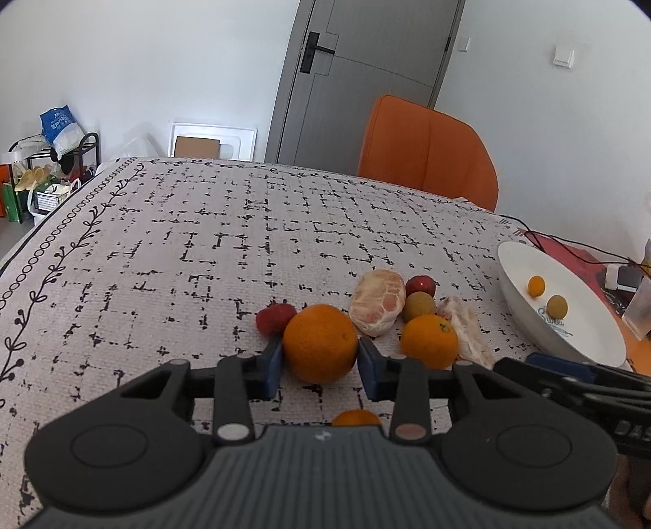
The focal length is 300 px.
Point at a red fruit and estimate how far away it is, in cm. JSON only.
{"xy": [272, 320], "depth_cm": 16.8}
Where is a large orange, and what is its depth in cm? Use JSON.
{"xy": [320, 338], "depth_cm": 13.1}
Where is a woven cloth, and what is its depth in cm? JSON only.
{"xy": [159, 263], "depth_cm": 20.2}
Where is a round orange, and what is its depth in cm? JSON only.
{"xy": [430, 338], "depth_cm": 17.2}
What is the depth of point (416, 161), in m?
0.73
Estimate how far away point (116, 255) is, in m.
0.20
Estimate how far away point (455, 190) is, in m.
0.79
